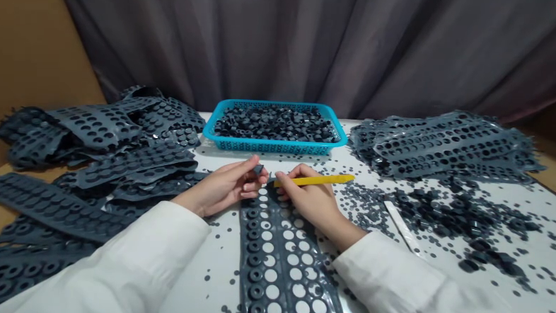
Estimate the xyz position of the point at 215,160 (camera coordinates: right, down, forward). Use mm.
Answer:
(-126, 10, 448)

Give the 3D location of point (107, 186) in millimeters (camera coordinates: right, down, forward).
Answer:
(-276, 62, 358)

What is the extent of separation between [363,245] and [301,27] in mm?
458

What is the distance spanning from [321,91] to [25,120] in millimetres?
606

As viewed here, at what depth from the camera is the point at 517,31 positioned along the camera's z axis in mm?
406

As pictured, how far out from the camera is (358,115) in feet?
1.995

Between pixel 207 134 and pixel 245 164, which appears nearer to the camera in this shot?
pixel 245 164

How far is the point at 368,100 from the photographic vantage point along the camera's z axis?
55.9 centimetres

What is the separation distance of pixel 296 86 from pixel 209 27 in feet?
0.817

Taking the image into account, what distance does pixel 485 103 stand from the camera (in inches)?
22.75

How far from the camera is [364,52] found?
1.359 ft

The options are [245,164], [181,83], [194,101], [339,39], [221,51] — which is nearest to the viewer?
[245,164]

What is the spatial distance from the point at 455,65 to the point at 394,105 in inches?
6.41

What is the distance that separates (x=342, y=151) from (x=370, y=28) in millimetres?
325

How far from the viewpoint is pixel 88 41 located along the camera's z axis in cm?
39.2

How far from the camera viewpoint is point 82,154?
0.368 meters

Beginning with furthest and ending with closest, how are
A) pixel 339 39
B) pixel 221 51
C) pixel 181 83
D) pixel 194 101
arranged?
pixel 194 101 → pixel 181 83 → pixel 221 51 → pixel 339 39

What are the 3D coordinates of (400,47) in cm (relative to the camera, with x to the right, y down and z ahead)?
(25.7, -30.2, 42.8)

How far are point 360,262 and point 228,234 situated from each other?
0.535ft

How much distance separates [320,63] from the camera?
1.466 ft

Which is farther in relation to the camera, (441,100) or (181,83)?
(441,100)

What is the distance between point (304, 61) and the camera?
1.448ft

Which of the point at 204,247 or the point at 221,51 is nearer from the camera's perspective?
the point at 204,247
